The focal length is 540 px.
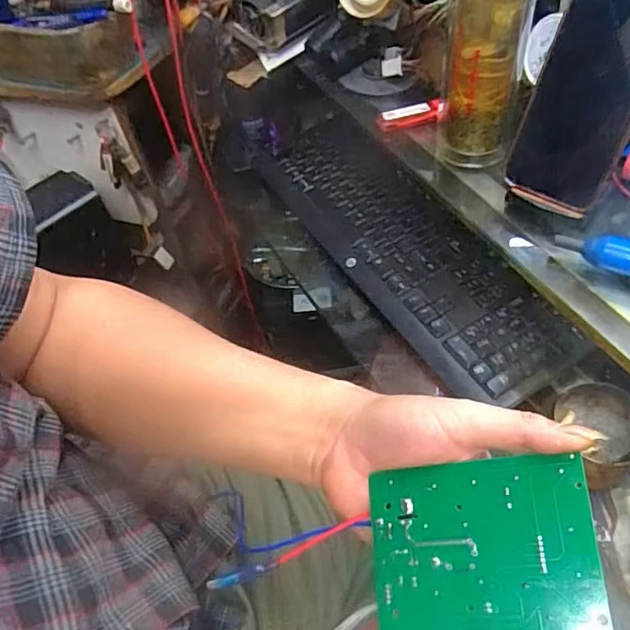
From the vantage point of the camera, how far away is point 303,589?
519mm

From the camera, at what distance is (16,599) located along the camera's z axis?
290 mm

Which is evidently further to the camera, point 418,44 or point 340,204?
point 340,204

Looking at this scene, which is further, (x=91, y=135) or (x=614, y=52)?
(x=91, y=135)

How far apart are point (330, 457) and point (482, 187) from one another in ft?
0.98

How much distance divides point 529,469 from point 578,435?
1.17 inches

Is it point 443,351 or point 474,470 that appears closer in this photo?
point 474,470

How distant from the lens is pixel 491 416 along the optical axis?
0.879 ft

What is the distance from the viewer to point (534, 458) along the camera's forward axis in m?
0.26

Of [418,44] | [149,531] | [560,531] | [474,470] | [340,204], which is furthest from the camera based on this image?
[340,204]

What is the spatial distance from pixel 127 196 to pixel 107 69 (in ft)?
0.55

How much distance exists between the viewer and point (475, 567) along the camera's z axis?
10.10 inches

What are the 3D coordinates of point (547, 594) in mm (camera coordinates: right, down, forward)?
(111, 133, 238)

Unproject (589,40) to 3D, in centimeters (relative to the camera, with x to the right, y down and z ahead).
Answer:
(20.9, -20.6, 40.2)

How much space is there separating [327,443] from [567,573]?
5.61 inches

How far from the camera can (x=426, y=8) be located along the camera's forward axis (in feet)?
1.77

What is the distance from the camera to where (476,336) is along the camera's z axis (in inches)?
20.04

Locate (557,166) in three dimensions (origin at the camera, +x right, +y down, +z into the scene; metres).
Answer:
(0.212, -0.128, 0.459)

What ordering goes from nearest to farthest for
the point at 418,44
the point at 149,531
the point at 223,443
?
the point at 223,443 < the point at 149,531 < the point at 418,44

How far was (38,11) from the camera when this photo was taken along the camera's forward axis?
0.63m

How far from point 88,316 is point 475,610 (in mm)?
288

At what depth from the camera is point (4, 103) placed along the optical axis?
28.40 inches

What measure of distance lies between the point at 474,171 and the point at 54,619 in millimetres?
456
